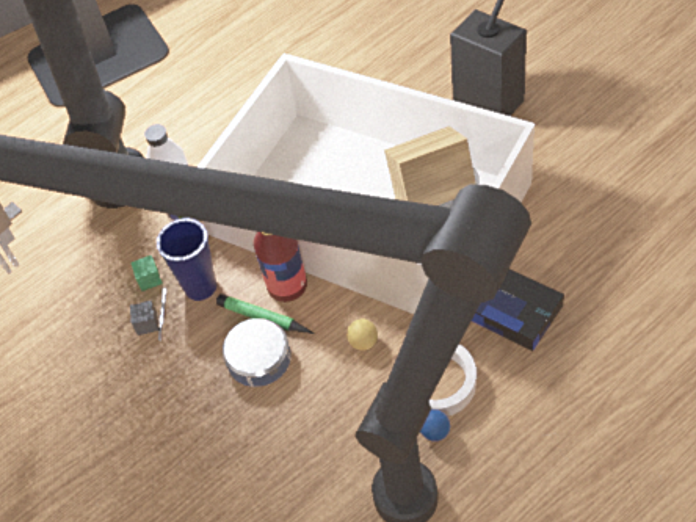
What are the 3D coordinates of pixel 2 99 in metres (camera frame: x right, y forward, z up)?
(-0.584, 1.655, 0.273)

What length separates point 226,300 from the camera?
4.409ft

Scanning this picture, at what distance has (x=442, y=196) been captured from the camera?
1.300 meters

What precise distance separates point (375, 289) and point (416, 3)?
1.918 ft

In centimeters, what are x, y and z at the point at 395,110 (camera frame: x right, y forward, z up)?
(6.7, 142.8, 21.2)

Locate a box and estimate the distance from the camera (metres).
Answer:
(521, 309), 1.275 metres

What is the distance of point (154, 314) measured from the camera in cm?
134.0

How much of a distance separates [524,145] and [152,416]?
58.8 cm

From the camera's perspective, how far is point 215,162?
1374 millimetres

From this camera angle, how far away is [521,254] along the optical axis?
1358 mm

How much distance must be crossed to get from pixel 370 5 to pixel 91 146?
0.565 metres

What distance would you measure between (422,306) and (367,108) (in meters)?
0.721

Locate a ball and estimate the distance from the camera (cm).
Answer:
[362,334], 126.9 cm

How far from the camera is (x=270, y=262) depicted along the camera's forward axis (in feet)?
4.200

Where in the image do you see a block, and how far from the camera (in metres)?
(146, 273), 1.367 metres

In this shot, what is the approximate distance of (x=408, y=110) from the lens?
55.72 inches

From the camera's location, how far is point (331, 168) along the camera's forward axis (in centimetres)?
147.8
